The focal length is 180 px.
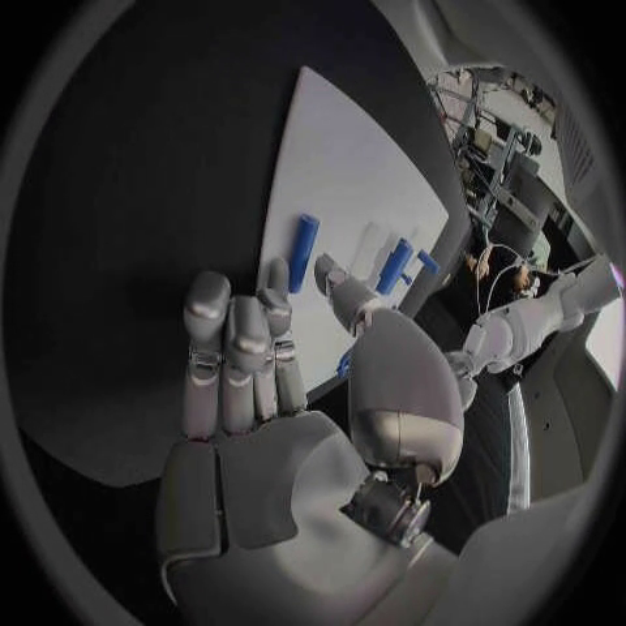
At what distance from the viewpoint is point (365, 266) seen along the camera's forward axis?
0.647 feet

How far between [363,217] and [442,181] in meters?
0.186

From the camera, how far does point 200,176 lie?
7.4 centimetres

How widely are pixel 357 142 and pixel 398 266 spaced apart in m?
0.126

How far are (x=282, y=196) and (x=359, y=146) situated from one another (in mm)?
69

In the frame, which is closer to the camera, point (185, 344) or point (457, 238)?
point (185, 344)

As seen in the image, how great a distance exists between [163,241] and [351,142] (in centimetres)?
13.6

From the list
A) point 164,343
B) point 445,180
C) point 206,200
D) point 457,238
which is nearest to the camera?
point 206,200

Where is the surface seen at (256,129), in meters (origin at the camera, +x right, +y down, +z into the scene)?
(-0.028, -0.080, 0.074)

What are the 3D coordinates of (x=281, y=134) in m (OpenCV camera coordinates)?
(-0.016, -0.083, 0.083)

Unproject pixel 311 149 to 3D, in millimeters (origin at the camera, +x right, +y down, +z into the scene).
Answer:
(2, -82, 93)

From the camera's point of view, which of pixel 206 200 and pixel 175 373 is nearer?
pixel 206 200

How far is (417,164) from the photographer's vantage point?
15.0 cm

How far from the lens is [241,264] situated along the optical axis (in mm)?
121

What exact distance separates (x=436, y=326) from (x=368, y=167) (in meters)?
2.504

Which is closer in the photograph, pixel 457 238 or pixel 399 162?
pixel 399 162

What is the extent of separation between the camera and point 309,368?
297 mm

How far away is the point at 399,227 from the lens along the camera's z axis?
19.9cm

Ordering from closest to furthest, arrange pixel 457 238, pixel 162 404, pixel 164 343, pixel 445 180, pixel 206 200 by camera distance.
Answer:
pixel 206 200
pixel 164 343
pixel 162 404
pixel 445 180
pixel 457 238

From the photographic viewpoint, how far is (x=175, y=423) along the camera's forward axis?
7.22 inches

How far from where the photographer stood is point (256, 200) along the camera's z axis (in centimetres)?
10.0

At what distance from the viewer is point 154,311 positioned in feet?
0.321

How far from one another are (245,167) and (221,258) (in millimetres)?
51
